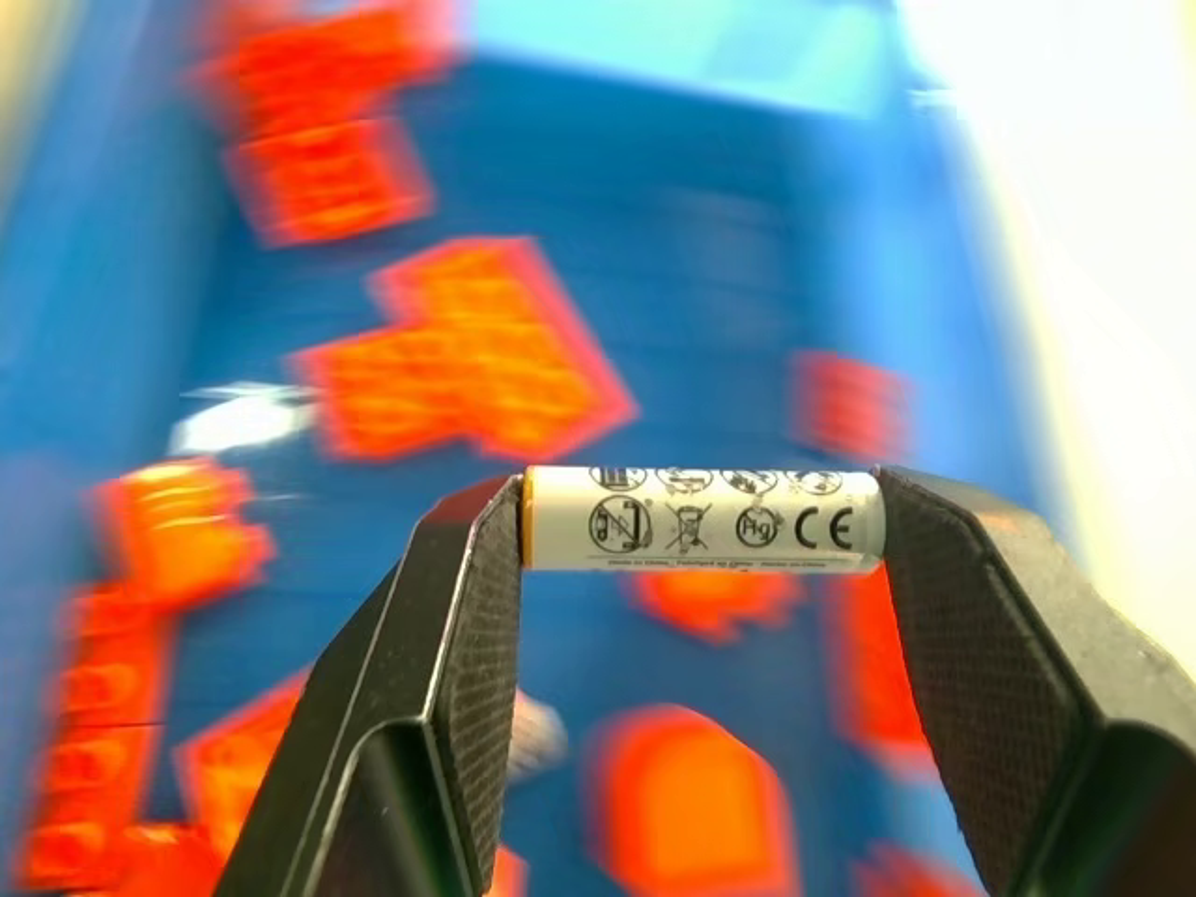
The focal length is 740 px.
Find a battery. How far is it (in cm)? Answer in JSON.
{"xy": [703, 520], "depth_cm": 9.5}
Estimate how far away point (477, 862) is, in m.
0.07
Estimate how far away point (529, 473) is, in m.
0.10
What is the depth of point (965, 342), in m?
0.17
